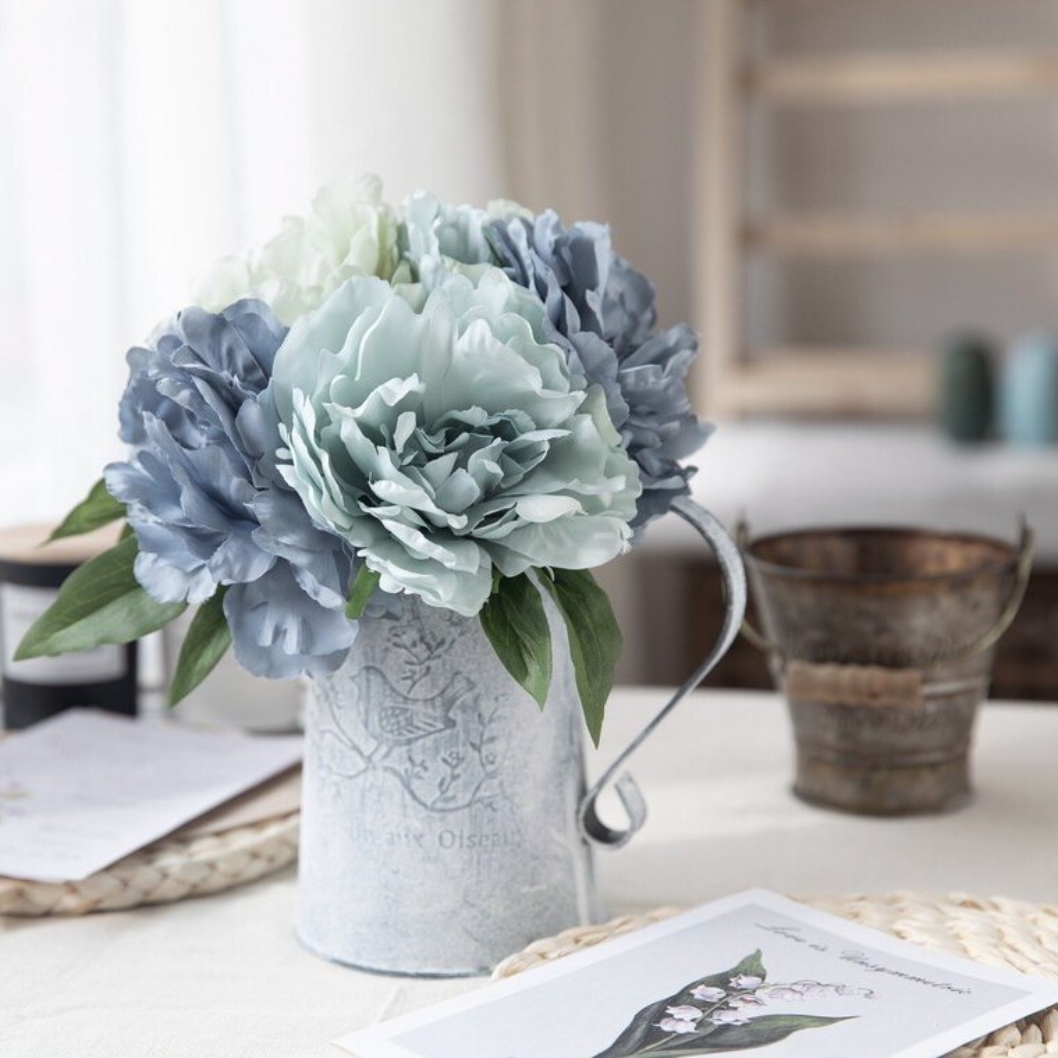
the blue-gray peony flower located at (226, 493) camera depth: 0.855m.
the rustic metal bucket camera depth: 1.084m.
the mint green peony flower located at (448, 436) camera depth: 0.849m.
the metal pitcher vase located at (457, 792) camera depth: 0.907m.
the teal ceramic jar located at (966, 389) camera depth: 2.255m.
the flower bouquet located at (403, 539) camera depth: 0.824m.
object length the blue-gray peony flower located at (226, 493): 0.134m.
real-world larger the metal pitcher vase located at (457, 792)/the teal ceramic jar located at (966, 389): The metal pitcher vase.
